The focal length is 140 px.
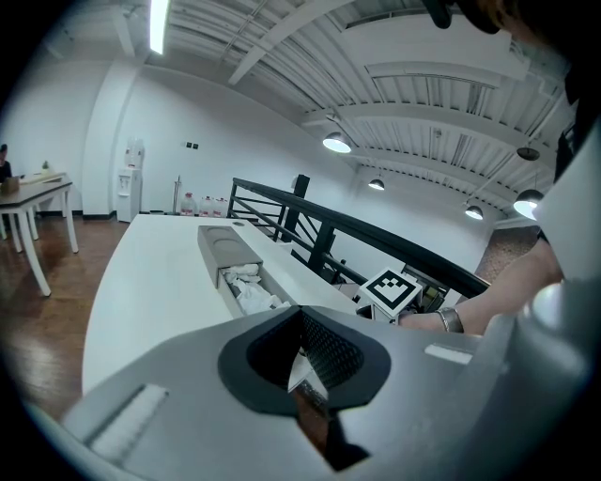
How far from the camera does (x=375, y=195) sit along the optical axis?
16.324ft

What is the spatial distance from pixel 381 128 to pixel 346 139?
1380 mm

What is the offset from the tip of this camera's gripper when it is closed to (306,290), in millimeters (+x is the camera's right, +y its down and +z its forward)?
(9, 98, 280)

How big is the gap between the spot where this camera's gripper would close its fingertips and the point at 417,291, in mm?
151

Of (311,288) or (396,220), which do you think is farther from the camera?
(396,220)

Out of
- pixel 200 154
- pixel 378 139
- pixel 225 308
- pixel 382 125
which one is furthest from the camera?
pixel 378 139

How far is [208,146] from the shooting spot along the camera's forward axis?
6.416 feet

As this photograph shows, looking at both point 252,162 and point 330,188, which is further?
point 330,188

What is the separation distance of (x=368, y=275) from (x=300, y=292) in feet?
16.021

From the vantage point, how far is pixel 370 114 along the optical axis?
1.725 meters

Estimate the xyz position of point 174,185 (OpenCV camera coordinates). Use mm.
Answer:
(-2135, -888, 1841)

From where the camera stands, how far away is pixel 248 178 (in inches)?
106.50

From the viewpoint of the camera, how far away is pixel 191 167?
6.298ft

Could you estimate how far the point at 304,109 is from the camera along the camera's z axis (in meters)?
2.589

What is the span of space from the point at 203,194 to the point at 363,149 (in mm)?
4275

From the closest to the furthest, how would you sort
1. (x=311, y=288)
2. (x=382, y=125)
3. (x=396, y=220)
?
(x=311, y=288), (x=382, y=125), (x=396, y=220)

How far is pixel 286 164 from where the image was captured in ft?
10.303

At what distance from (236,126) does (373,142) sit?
329.7 centimetres

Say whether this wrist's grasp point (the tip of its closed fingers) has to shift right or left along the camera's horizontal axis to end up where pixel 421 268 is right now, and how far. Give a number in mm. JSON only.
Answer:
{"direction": "right", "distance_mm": 394}

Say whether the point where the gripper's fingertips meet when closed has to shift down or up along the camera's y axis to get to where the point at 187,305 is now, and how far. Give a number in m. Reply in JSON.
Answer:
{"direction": "down", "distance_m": 0.078}

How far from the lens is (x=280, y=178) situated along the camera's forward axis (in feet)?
10.474

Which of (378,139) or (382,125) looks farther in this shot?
(378,139)

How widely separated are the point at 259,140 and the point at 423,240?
18.344 feet

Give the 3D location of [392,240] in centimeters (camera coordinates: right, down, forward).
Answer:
(31.7, 0.7, 43.8)

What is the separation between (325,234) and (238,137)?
2.743 m

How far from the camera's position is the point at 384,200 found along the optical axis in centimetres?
475.8

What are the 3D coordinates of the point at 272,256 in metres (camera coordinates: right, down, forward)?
(-0.105, 0.068, 0.523)
